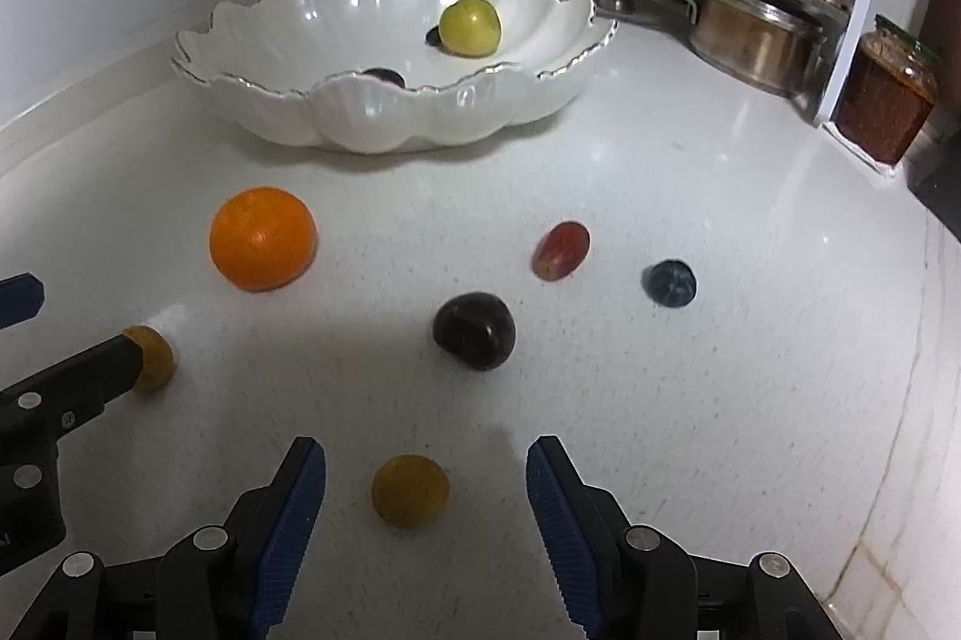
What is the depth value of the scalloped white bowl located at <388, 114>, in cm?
About 19.3 centimetres
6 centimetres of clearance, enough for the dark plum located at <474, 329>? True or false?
True
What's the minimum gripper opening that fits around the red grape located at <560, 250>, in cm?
About 2.0 centimetres
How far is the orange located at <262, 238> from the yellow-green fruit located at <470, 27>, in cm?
About 24.0 centimetres
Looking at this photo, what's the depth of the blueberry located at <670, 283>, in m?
About 0.182 metres
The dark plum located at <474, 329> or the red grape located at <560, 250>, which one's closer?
The dark plum
